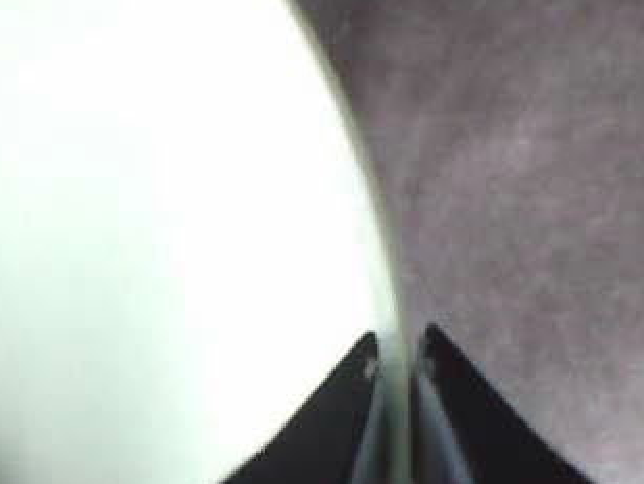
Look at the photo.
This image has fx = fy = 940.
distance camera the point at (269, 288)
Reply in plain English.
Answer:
Somewhere near 15.5 centimeters.
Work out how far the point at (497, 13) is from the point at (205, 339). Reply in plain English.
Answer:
Roughly 11.9 centimeters.
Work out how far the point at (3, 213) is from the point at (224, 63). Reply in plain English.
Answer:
That's roughly 6.2 centimeters.
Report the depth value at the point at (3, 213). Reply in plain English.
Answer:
Somewhere near 18.6 centimeters.
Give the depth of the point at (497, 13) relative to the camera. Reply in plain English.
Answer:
Somewhere near 23.3 centimeters.
